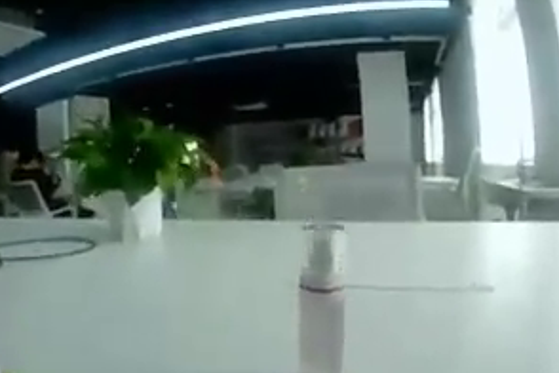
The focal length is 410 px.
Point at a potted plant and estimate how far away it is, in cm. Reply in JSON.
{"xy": [128, 158], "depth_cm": 89.9}
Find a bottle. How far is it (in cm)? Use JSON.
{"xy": [322, 278], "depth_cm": 27.1}
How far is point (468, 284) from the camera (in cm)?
48.5
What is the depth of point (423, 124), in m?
4.888
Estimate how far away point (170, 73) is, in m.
4.821
